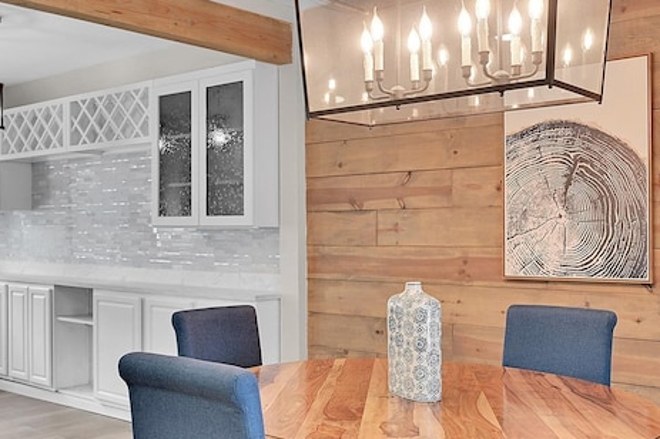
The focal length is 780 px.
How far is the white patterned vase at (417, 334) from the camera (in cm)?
211.9
